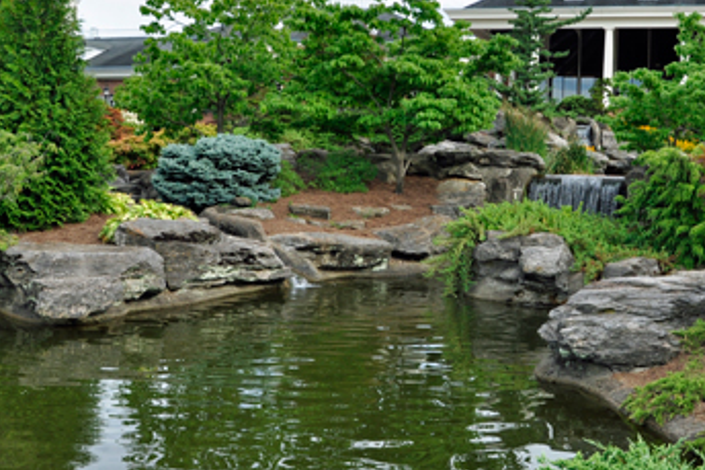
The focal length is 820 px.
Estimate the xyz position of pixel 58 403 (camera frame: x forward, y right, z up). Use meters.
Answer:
(7.90, -2.65, -1.51)

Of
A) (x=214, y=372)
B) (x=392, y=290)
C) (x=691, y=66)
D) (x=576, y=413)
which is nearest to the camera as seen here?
(x=576, y=413)

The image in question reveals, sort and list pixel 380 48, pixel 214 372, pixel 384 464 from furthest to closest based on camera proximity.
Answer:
pixel 380 48 → pixel 214 372 → pixel 384 464

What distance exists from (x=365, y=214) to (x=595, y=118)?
47.2 ft

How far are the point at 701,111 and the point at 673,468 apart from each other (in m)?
14.0

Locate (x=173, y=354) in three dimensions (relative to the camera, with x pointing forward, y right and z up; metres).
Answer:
(9.82, -2.04, -1.35)

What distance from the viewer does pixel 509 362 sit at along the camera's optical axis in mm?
9288

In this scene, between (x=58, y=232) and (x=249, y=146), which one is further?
(x=249, y=146)

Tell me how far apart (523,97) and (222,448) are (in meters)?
25.3

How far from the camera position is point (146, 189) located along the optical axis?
2006 centimetres

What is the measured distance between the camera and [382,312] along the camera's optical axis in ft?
39.5

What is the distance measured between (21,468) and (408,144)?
16.1 metres

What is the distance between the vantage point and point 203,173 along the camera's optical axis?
17.8 m

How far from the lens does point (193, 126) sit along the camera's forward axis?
22.3 m

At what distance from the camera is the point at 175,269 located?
43.6ft

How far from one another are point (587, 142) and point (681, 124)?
1053cm

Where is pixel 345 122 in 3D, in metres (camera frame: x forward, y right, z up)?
(20.76, -0.17, 2.88)

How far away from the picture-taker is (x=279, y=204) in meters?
18.7

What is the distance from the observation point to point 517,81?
3080 centimetres

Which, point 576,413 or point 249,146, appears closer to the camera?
point 576,413

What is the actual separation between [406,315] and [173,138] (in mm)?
13111

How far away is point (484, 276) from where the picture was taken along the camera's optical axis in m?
13.7
